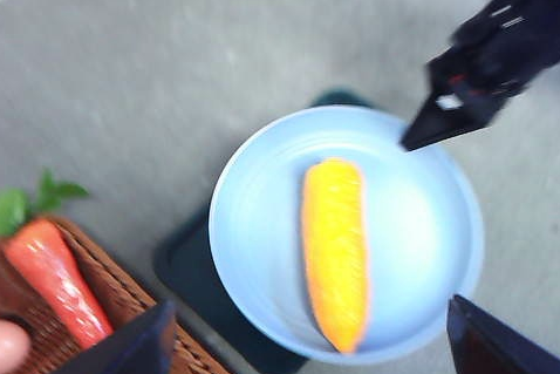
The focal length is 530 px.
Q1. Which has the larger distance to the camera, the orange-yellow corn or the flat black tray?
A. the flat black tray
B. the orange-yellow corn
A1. A

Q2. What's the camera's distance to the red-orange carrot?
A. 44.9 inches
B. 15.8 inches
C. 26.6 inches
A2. B

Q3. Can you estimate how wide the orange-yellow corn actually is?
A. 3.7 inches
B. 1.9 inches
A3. B

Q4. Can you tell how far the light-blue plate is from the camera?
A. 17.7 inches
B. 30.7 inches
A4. A

